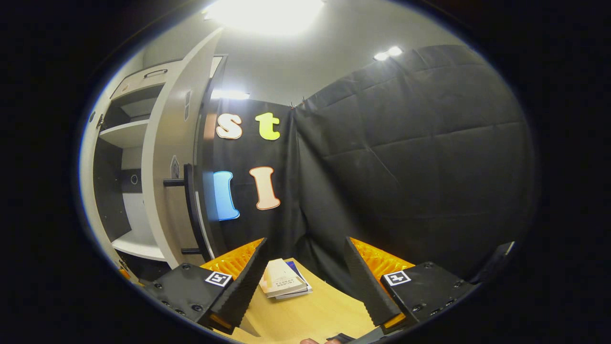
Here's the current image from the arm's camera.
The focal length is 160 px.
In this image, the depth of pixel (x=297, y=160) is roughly 1.134 meters.
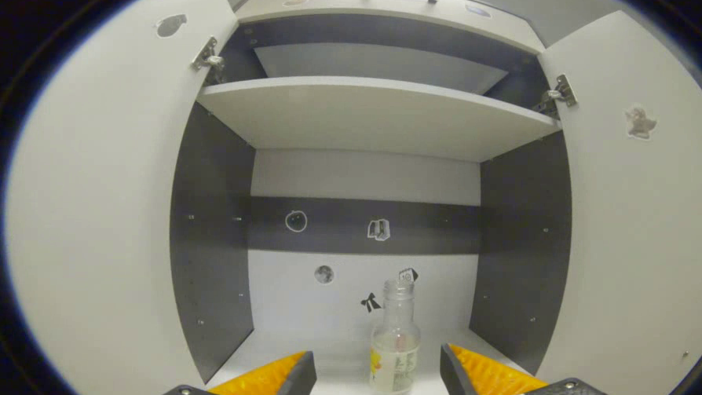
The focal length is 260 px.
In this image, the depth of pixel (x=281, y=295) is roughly 0.479 meters.
